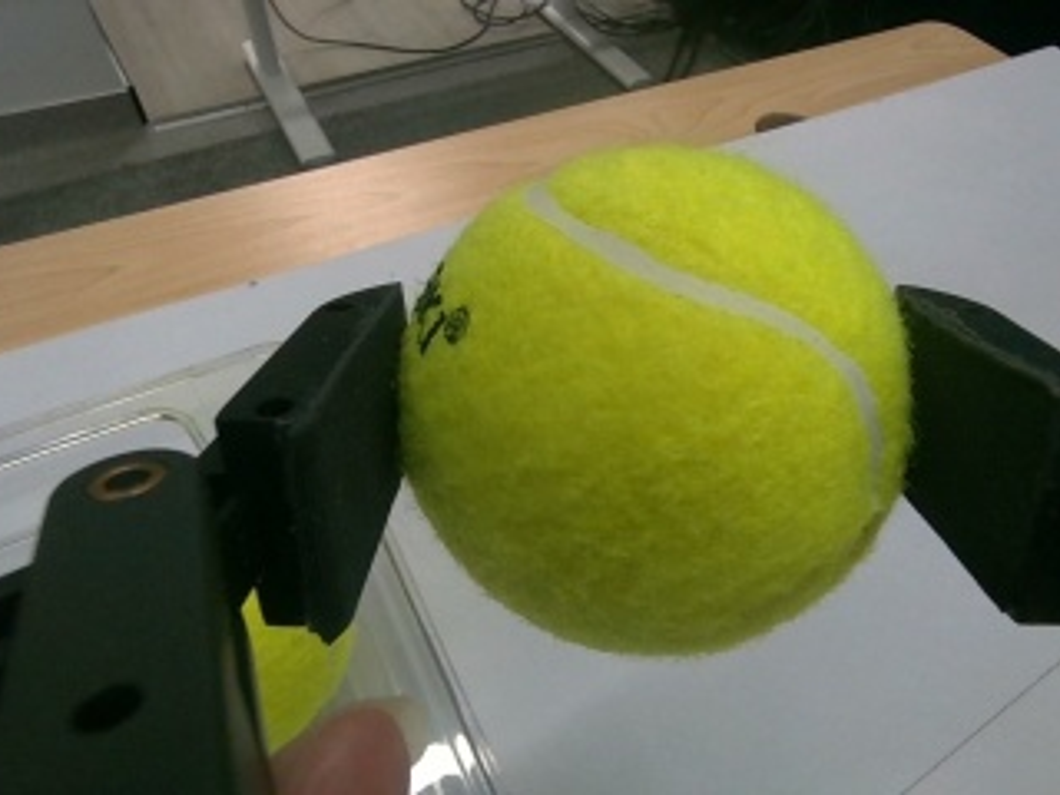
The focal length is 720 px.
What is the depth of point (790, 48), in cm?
152.2
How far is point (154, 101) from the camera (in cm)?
156.6
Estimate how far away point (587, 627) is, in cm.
9.2
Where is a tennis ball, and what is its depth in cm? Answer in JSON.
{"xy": [654, 395], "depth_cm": 7.9}
